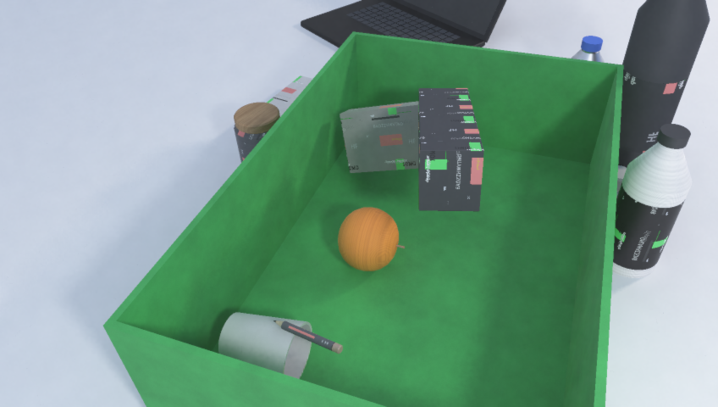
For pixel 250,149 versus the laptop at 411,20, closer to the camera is pixel 250,149.
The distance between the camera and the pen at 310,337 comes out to 573 millimetres.
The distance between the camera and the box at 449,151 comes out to 576 millimetres.
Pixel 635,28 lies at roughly 776 millimetres from the camera.
